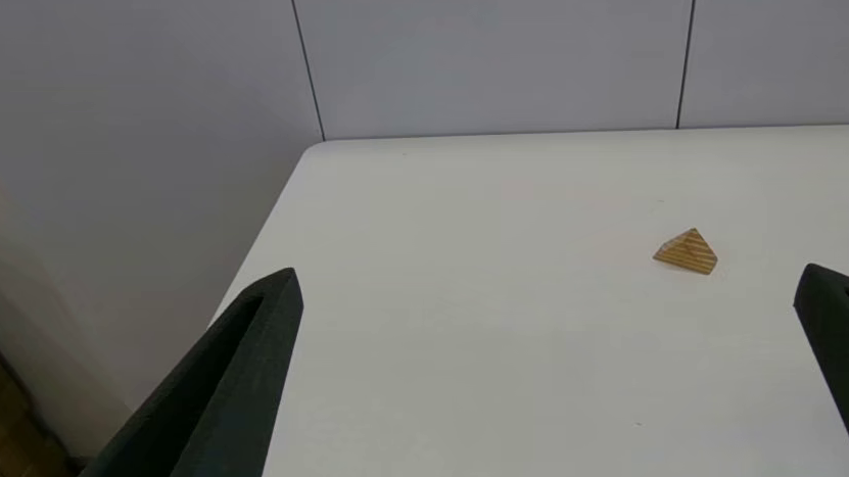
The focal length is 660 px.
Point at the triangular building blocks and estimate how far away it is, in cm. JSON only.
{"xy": [687, 250], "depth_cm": 55.0}
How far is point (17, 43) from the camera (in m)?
0.656
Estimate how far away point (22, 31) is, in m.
0.648
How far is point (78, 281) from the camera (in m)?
0.857
